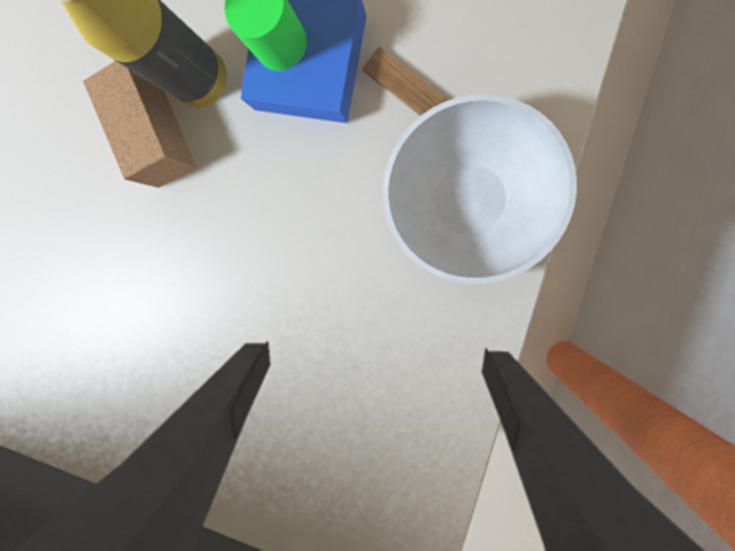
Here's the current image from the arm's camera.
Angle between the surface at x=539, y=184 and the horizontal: 45°
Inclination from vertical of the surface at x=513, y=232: 54°
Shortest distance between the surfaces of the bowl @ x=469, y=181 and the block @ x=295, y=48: 6.1 cm
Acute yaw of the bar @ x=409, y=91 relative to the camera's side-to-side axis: 40°
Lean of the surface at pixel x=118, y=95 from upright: 90°
